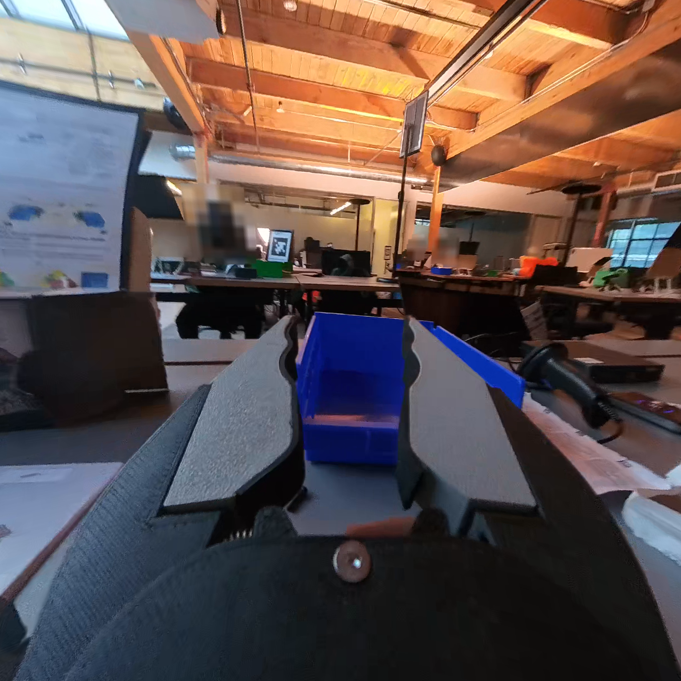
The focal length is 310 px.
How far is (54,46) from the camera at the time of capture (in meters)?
5.015

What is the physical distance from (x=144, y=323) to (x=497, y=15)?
13.498 feet

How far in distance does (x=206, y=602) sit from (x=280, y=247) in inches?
108.25

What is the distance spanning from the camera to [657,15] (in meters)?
2.882

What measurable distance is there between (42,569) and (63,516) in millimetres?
44

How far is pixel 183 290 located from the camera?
6.967 feet

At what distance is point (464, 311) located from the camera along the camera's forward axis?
2.619 feet

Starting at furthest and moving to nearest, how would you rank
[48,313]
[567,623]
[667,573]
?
[48,313] > [667,573] > [567,623]

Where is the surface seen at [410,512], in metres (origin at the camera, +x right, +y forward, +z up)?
(0.060, 0.251, -0.144)

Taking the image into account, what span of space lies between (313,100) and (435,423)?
20.144 ft

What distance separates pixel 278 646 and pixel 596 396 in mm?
505

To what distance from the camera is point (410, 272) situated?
149.75 inches

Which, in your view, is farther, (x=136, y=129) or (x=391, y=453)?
(x=136, y=129)

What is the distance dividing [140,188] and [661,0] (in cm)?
482.3

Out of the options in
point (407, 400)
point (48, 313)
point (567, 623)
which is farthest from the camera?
point (48, 313)

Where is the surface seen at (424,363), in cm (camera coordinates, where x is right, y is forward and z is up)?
(2.8, 10.1, -0.8)

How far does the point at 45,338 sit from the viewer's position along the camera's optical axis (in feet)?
1.076

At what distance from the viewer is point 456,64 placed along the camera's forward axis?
137.19 inches

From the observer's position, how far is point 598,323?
2.812m

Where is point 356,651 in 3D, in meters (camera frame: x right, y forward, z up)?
(0.002, 0.040, -0.041)

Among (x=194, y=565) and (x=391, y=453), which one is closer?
(x=194, y=565)

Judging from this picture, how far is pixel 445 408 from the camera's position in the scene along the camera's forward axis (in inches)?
3.28
